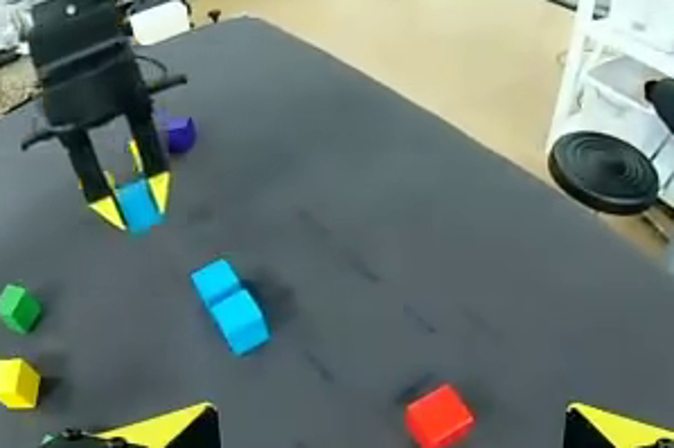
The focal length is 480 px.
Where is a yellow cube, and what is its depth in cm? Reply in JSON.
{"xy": [16, 379], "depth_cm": 26.1}
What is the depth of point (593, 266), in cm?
40.6
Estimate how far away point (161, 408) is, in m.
0.297
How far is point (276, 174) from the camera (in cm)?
47.9
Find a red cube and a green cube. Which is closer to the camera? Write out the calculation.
Red cube: at (436, 419), depth ≈ 27.6 cm
Green cube: at (16, 307), depth ≈ 31.0 cm
Comparison: 27.6 < 31.0
Closer to the camera: red cube
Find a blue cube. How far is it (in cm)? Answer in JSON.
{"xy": [237, 316], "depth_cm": 32.3}
